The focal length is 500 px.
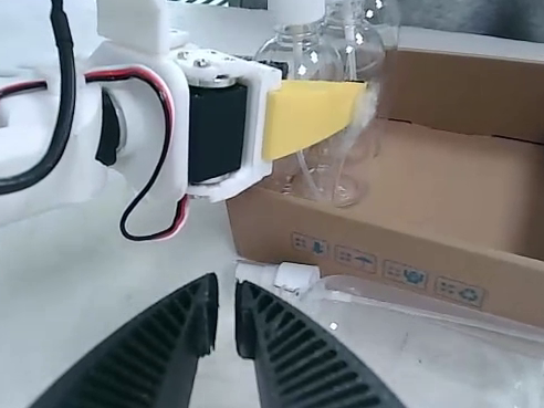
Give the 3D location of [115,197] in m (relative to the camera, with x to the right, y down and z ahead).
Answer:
(-0.112, -0.005, 0.352)

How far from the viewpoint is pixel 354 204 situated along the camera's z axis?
32.2cm

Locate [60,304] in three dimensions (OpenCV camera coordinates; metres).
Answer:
(-0.123, 0.059, 0.285)

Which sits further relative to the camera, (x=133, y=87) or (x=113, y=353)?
(x=133, y=87)

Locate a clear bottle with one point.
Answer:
[440,354]

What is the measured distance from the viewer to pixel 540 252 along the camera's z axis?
29.3 centimetres

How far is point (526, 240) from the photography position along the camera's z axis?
11.73 inches

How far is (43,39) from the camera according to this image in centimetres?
53.7

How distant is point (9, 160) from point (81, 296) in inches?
6.12

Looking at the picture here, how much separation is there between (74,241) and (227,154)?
0.168m

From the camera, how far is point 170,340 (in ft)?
0.351

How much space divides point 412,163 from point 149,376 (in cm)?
28.5

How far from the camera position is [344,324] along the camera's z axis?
0.260 metres

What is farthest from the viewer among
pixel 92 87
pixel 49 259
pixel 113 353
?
pixel 49 259

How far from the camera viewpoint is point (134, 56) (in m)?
0.186

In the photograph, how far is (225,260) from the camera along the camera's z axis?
1.015 feet

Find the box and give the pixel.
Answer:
(461, 272)

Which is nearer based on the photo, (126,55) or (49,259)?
(126,55)

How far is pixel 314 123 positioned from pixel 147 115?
0.081 metres
